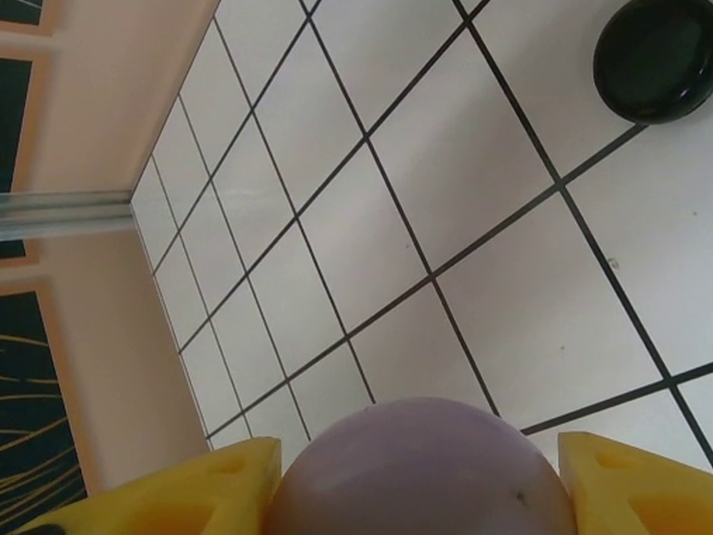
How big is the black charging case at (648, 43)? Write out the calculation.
Real size ≈ 4.8 cm
Opposite edges: (617, 11), (705, 100)
Apparent size = √((705 - 617)² + (100 - 11)²) = 125 px
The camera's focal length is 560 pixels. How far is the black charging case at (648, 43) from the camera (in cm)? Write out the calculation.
Distance = focal length · real size / apparent size = 560 · 4.8 / 125 = 21.5 cm
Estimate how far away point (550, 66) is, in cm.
25.7
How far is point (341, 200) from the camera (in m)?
0.381
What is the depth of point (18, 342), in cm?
60.1
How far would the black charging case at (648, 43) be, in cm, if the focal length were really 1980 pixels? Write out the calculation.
Distance = focal length · real size / apparent size = 1980 · 4.8 / 125 = 76.0 cm
